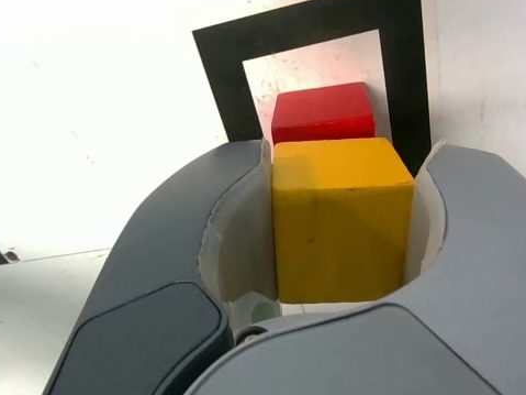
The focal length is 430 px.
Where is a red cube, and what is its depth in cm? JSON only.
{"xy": [323, 114], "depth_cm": 17.2}
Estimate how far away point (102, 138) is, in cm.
22.2
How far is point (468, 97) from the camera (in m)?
0.196
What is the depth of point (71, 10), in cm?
18.9
